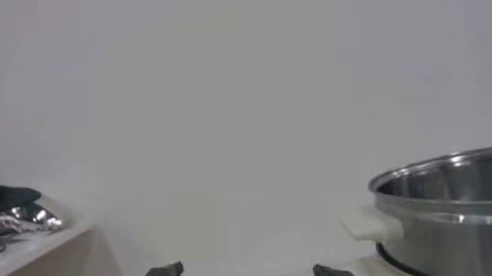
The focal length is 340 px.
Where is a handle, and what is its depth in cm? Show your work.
Pixel: (369, 225)
Edges: (340, 219), (403, 228)
Apparent size = sqrt((403 - 340)**2 + (228 - 219)**2) = 64 px
Actual size ~ 6.6 cm
Depth = focal length * actual size / apparent size = 340 * 6.6 / 64 = 35.1 cm
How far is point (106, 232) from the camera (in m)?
0.73
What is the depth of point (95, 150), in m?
0.70
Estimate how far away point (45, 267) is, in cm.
75.0
